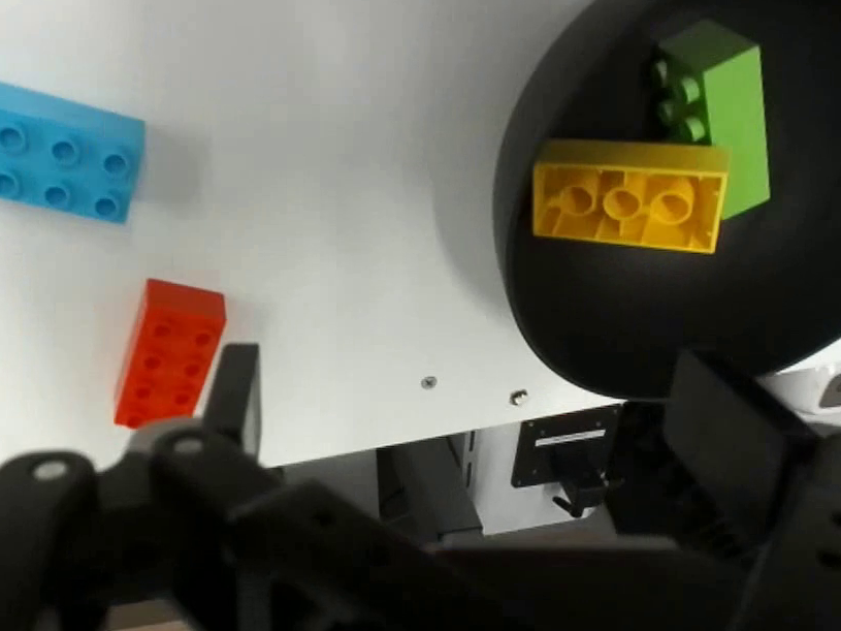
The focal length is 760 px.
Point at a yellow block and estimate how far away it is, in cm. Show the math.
Pixel: (620, 191)
Edge pixels: (623, 243), (633, 143)
Span in the image = √((633 − 623)² + (243 − 143)²) = 100 px
True span ≈ 3.6 cm
Distance = focal length × true span / span in the image = 760 × 3.6 / 100 = 27.4 cm
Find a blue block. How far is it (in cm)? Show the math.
Pixel: (28, 148)
Edge pixels: (17, 201), (44, 94)
Span in the image = √((44 − 17)² + (201 − 94)²) = 110 px
True span ≈ 3.7 cm
Distance = focal length × true span / span in the image = 760 × 3.7 / 110 = 25.6 cm
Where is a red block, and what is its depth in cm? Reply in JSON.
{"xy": [180, 315], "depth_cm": 29.4}
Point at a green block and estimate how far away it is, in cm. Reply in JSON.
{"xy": [707, 70], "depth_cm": 25.4}
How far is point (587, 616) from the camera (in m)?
0.084
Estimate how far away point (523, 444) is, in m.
1.005
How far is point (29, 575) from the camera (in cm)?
8.7
